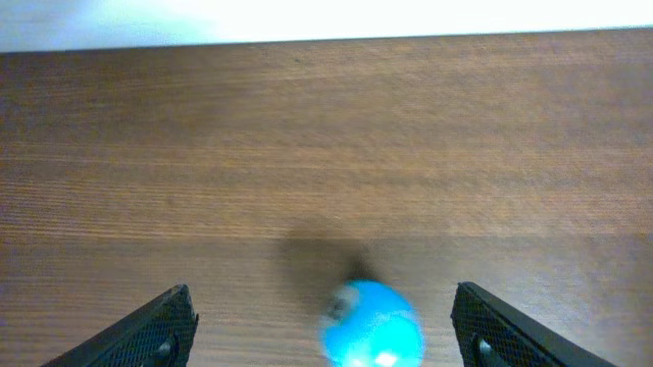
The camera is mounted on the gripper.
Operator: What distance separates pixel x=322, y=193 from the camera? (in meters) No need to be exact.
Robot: 0.24 meters
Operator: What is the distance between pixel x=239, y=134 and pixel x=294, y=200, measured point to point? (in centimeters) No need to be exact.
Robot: 7 centimeters
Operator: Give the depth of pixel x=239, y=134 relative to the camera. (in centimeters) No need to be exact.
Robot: 25 centimeters
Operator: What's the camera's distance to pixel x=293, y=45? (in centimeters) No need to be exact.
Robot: 26 centimeters
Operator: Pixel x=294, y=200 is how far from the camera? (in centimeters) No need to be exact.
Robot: 24 centimeters
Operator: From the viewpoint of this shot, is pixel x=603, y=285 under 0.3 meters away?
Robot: yes
